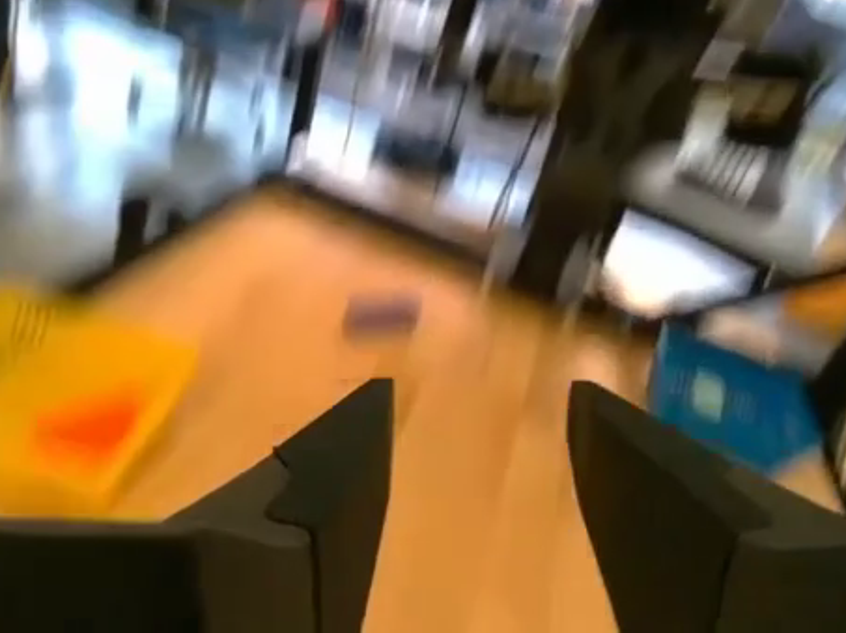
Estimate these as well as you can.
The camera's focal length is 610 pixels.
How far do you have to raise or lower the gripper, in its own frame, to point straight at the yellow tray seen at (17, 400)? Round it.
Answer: Down 16 centimetres.
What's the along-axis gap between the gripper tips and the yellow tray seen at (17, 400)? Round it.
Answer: 28 centimetres.
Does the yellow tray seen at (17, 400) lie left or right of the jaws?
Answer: Left.
